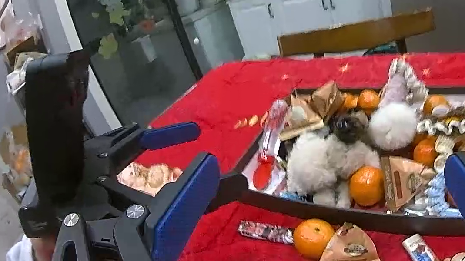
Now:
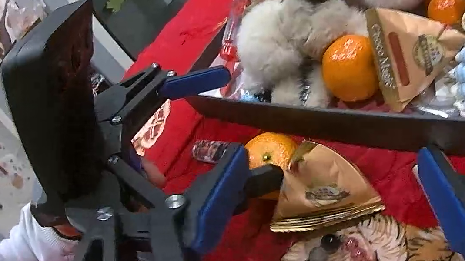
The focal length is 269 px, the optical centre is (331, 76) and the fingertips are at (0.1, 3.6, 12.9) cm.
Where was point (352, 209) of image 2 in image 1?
out of view
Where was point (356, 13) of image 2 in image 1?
[371, 151]
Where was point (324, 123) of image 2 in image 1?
[349, 217]
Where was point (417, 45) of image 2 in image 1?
[408, 178]
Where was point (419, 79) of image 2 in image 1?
[407, 195]
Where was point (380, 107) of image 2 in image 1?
[382, 208]
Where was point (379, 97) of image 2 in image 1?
[381, 203]
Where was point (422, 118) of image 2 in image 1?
[408, 216]
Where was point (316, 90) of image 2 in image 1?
[343, 197]
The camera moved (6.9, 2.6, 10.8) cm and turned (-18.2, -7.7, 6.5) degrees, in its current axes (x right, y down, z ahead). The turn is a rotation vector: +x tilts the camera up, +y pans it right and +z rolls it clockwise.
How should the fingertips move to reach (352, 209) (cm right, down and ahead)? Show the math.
Match in image 1: out of view, so can't triangulate
Depth by eye ≈ 12.7 cm
Right of the camera ≈ 1.1 cm
Down from the camera ≈ 6.9 cm
From the fingertips = (right, down, depth) - fingertips = (1.1, 6.9, 12.7) - (0.1, 3.6, 12.9) = (1.0, 3.3, -0.2) cm
Would closing now pinch that exact spot? no
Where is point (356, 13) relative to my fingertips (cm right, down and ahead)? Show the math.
Match in image 1: (371, 151)
Lens distortion: small
Corrected for the turn = (371, 151) rotated by (18.2, 7.7, -6.5) degrees = (411, 58)
Shift in x = 411 - 356 = 55 px
Pixels from centre = 411 - 331 = 80 px
Depth = (focal length * move right - pixels from centre * move ahead) / shift = (269 * 6.9 - 80 * 10.8) / 55 = (1856.1 - 864) / 55 = 992.1 / 55 = 18.0 cm
Right of the camera ≈ 1.7 cm
Down from the camera ≈ -4.4 cm
From the fingertips = (right, down, depth) - fingertips = (1.7, -4.4, 18.0) - (0.1, 3.6, 12.9) = (1.6, -8.0, 5.1) cm
Would closing now pinch that exact spot? no
